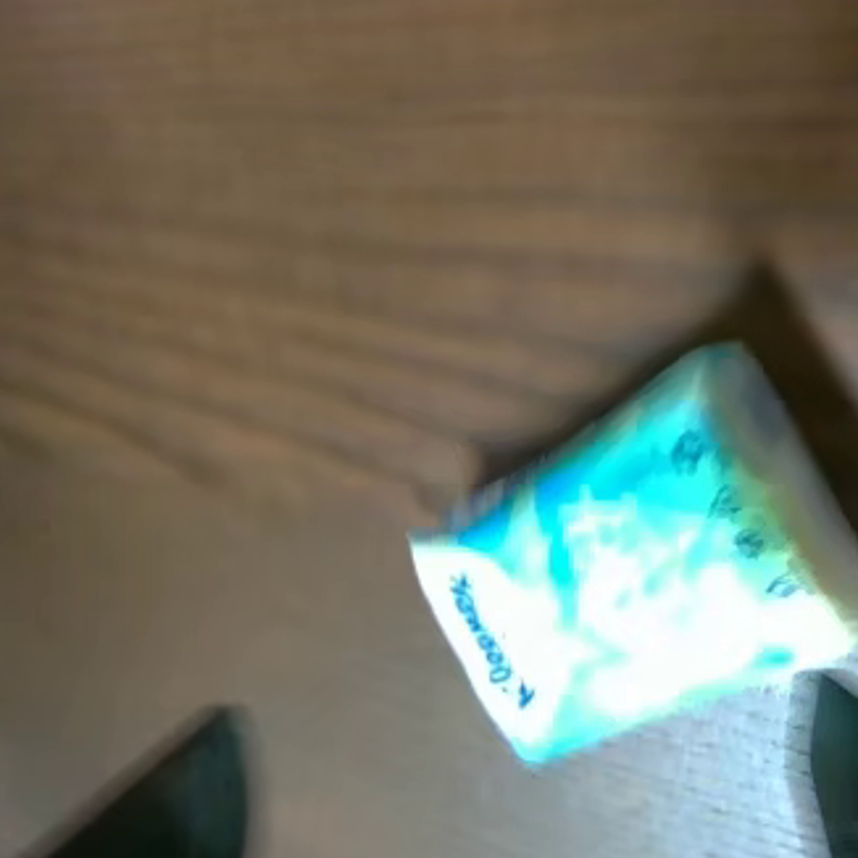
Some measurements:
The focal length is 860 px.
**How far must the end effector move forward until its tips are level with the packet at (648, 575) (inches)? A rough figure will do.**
approximately 2in

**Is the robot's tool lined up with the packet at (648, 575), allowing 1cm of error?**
no

